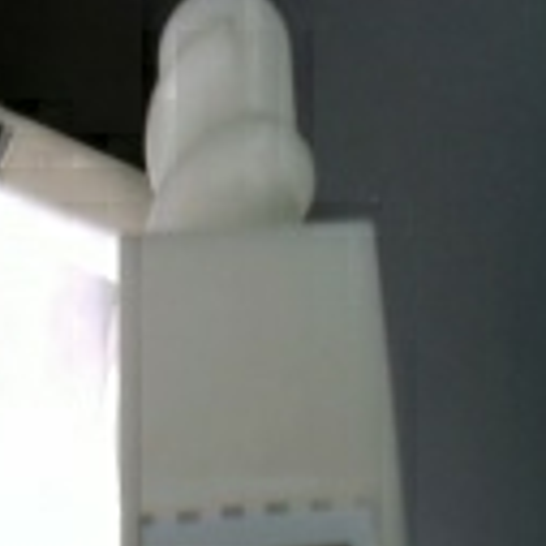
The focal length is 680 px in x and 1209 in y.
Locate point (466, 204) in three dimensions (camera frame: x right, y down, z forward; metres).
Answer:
(0.053, -0.010, 0.192)

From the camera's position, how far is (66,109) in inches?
6.60

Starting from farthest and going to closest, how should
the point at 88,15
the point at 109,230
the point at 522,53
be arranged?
the point at 522,53
the point at 88,15
the point at 109,230

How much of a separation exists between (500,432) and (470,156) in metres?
0.050

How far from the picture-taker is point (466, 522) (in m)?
0.212

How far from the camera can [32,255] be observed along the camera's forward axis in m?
0.172

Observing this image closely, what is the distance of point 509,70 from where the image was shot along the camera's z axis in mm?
186

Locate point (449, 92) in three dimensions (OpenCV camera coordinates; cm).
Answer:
(4.6, -2.6, 18.4)

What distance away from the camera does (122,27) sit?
16.6 centimetres

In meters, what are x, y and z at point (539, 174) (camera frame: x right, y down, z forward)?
(0.072, -0.015, 0.193)

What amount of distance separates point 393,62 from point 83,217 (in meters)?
0.084

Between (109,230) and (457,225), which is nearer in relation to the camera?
(109,230)

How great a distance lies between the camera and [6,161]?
0.148 m

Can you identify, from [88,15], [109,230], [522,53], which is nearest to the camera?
[109,230]

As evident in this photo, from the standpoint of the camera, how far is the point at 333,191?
0.605 ft

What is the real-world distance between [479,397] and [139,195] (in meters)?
0.106

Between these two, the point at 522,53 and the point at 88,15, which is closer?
the point at 88,15

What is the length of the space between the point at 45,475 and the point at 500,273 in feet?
0.433

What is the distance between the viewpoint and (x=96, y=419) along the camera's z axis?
184mm

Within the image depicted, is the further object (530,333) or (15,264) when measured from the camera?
(530,333)

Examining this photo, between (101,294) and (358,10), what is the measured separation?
0.078 meters

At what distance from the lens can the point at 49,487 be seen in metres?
0.186

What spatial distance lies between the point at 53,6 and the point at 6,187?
3.4 centimetres
